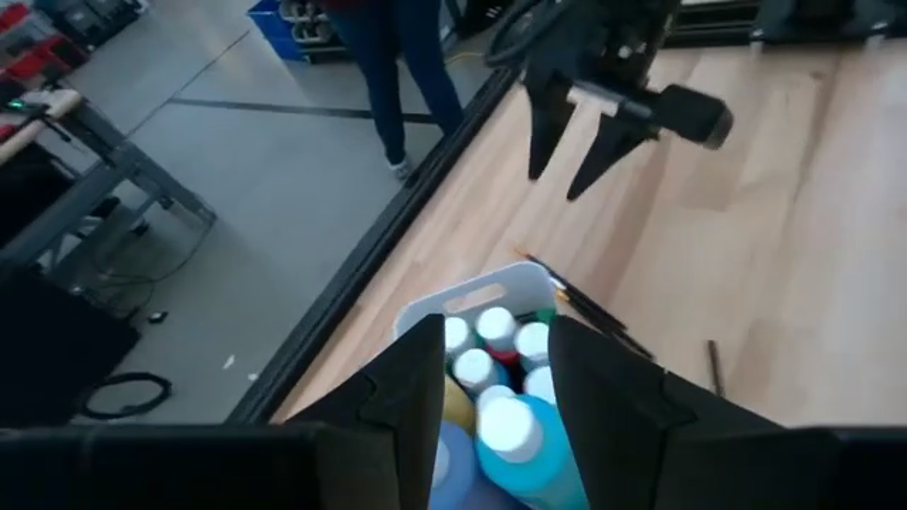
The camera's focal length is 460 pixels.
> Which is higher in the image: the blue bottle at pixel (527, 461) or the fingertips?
The fingertips are higher in the image.
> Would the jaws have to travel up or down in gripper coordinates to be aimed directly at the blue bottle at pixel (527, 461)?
The gripper should go down.
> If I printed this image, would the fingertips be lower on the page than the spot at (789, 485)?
No.
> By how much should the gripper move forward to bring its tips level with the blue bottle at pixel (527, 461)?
3.2in ahead.
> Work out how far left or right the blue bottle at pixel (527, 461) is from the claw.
My estimate is 1.0in right.
